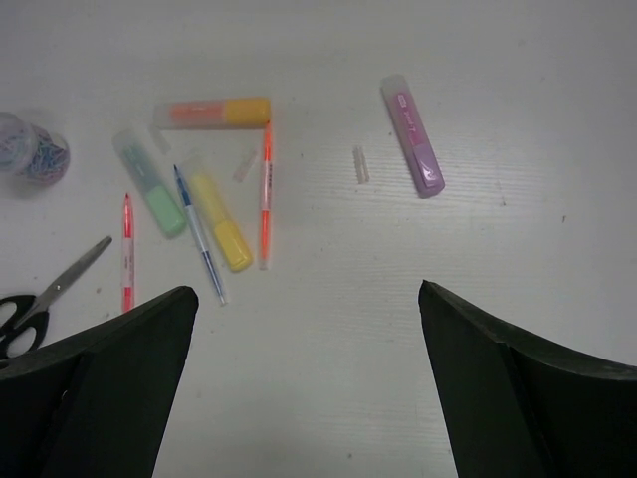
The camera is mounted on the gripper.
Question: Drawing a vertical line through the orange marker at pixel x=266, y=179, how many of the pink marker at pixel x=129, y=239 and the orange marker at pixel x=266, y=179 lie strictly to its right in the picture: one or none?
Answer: none

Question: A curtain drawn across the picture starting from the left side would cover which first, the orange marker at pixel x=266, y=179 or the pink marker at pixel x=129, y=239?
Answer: the pink marker

